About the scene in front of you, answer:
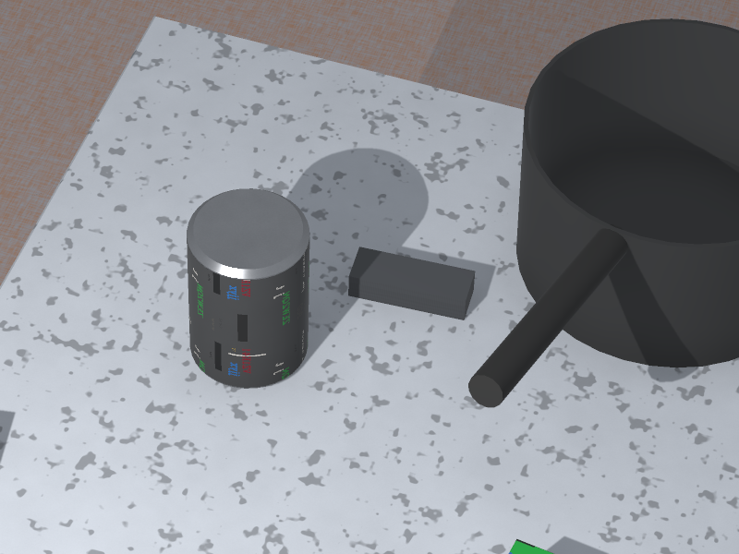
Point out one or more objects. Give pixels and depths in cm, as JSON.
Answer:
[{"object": "can", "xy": [248, 287], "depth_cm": 169.7}]

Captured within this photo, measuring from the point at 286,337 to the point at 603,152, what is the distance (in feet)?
0.959

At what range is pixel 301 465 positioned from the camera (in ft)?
5.685

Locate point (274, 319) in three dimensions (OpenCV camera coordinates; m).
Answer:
(-0.057, 0.026, 1.724)

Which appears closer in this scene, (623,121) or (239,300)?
(239,300)

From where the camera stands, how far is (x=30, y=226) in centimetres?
309.5

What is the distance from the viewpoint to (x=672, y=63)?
1.862m

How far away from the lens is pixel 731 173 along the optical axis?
1.902 m

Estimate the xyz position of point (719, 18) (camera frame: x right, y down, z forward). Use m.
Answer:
(0.410, -0.304, 3.346)

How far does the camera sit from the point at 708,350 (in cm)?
178.3

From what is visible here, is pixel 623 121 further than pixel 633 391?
Yes

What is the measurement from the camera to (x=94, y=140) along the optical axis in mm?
1912

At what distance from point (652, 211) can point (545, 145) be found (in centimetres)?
8.6

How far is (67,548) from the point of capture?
1.687 meters

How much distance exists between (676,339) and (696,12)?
162.9 centimetres

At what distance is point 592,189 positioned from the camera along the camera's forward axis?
1.888 m

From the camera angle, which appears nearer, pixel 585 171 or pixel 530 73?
pixel 585 171

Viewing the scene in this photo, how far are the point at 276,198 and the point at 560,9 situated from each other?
5.459 feet
